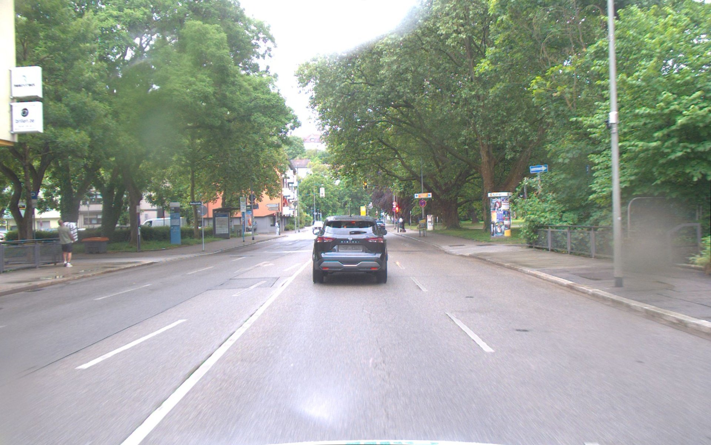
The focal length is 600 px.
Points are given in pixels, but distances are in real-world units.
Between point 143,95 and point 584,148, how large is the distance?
20902mm

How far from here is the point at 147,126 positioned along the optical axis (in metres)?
27.6

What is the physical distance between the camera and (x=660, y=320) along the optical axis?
9.22m

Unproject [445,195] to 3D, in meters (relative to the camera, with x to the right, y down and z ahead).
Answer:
(7.31, -1.92, 51.94)

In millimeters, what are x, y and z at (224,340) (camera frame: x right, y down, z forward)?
(-1735, 1477, 7610)

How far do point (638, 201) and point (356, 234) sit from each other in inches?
366

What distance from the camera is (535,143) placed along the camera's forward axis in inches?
1659

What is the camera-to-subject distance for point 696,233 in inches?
677

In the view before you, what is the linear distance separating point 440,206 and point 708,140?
46881 millimetres

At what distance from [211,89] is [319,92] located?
11690 mm

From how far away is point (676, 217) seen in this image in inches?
685

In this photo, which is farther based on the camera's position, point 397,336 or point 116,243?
point 116,243

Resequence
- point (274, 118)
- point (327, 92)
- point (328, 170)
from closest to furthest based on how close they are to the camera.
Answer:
point (274, 118) → point (327, 92) → point (328, 170)

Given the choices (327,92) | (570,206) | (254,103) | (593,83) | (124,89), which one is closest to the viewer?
(593,83)

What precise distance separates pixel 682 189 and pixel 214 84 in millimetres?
21309

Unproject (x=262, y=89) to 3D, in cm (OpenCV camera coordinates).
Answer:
(-552, -686, 3337)

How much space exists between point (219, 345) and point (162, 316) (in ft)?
9.26

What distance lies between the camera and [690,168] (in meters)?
15.8

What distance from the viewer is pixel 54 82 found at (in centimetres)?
2721

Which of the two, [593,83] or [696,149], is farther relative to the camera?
[593,83]

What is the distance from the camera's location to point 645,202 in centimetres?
1865

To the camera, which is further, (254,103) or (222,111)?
(254,103)

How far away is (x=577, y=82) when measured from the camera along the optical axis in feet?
86.7
